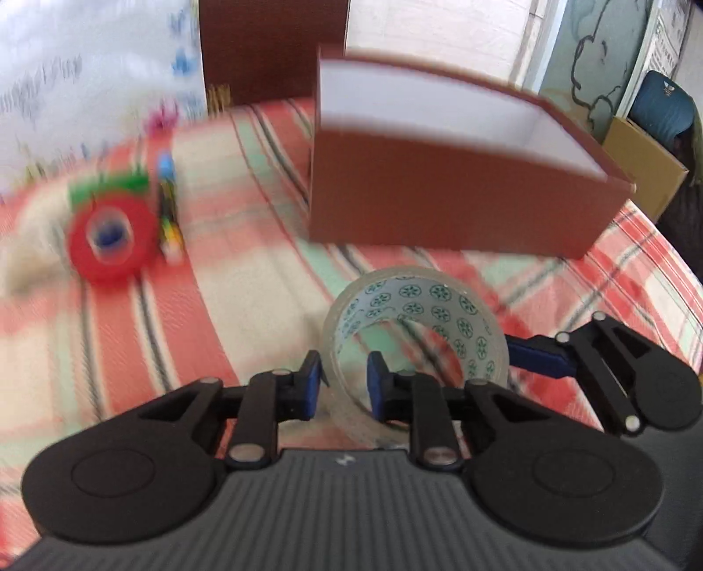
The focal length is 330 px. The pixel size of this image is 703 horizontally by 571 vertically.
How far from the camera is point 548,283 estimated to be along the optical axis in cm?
24.0

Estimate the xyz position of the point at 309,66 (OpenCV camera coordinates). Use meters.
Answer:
(-0.046, -0.303, 0.387)

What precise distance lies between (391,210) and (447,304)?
8.2 centimetres

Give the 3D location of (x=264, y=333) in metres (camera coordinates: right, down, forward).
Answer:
(-0.046, 0.029, 0.188)

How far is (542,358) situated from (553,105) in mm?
318

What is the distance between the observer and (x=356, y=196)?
0.669 feet

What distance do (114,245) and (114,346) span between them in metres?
0.072

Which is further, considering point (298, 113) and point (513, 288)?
point (298, 113)

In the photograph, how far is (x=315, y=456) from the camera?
60mm

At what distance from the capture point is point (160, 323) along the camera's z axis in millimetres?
180

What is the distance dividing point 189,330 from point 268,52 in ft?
1.208

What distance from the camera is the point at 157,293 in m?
0.194

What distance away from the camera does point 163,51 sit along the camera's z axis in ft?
0.899

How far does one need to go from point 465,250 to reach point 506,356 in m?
0.142

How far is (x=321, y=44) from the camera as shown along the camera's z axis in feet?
1.203

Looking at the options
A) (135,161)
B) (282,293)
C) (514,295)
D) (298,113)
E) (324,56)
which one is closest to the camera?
(282,293)

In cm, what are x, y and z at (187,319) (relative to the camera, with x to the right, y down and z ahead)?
(-9.5, 2.2, 18.6)

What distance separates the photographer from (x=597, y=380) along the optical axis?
0.108 metres

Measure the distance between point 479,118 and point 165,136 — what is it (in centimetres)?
37.1

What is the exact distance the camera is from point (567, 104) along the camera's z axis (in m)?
0.726

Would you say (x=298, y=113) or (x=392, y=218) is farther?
(x=298, y=113)

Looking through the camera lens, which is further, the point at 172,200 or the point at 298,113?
the point at 298,113

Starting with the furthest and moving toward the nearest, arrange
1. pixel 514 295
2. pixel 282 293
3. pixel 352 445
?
pixel 514 295 > pixel 282 293 > pixel 352 445
